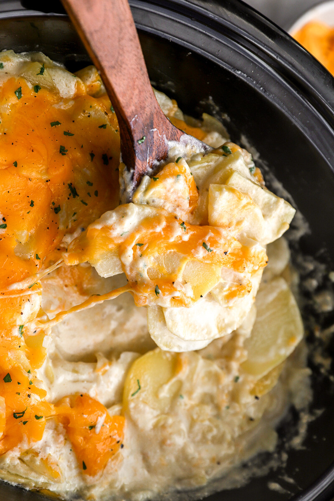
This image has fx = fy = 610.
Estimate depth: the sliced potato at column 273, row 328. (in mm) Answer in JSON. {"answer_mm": 371}
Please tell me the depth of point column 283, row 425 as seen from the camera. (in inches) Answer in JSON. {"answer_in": 14.5}
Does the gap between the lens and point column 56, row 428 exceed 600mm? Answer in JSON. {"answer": false}
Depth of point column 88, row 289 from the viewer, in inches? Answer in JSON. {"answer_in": 13.4}
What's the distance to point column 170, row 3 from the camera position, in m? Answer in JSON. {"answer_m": 0.312}
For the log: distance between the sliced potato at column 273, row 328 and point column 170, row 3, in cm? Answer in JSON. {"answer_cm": 19.5}
